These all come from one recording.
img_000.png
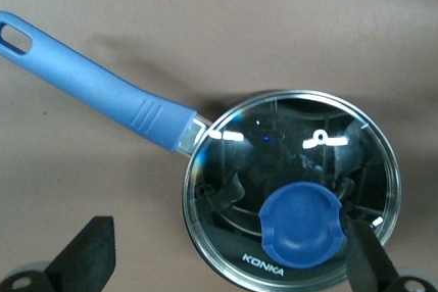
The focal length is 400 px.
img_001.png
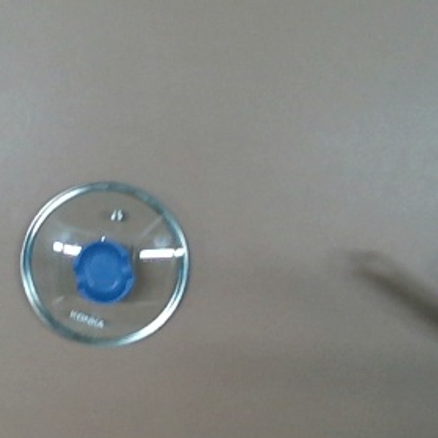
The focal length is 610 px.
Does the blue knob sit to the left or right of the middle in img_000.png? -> Right
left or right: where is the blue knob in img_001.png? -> Left
